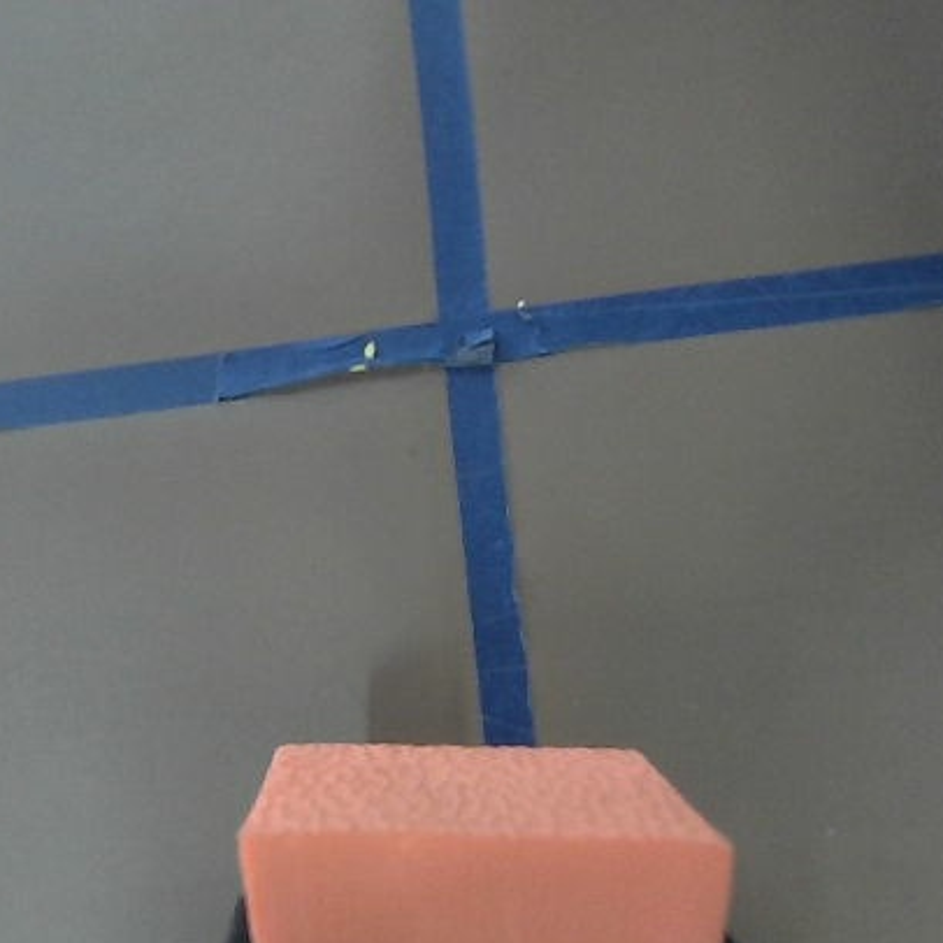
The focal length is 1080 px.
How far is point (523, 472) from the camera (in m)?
0.21
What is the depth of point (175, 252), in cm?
21.3
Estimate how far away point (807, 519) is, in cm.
20.2
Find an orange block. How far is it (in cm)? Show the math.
Position in the image: (488, 923)
Endpoints: (252, 930), (723, 930)
Size in pixels = 723 − 252 = 471 px
True size ≈ 5.3 cm
Distance = focal length × true size ÷ size in pixels = 1080 × 5.3 ÷ 471 = 12.2 cm
